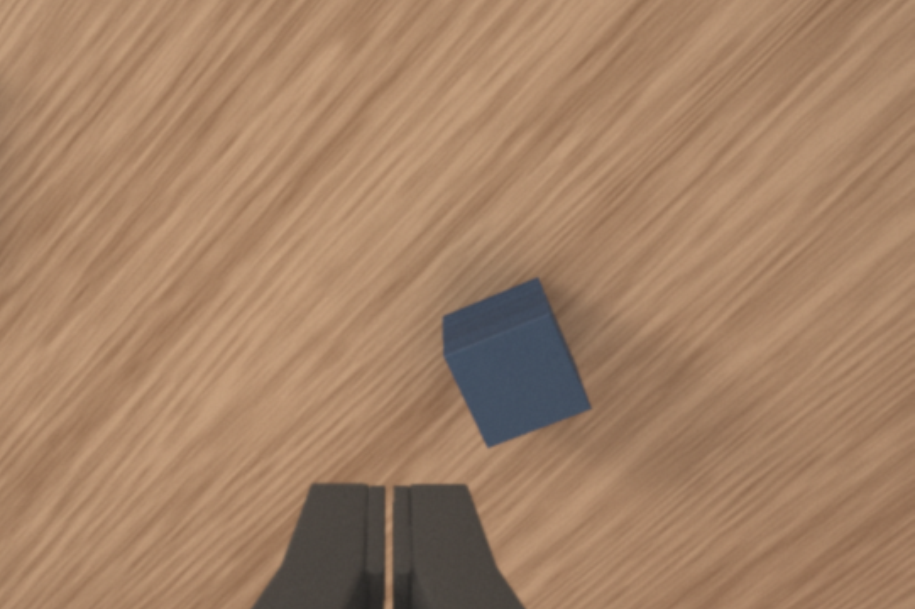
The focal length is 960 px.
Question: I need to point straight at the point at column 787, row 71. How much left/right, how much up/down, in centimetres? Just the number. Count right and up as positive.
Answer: (+9.1, +4.7)

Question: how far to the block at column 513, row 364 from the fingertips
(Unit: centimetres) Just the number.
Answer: 10.2

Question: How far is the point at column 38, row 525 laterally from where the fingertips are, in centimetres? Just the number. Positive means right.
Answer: -10.0

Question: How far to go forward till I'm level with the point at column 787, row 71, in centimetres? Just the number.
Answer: 12.1

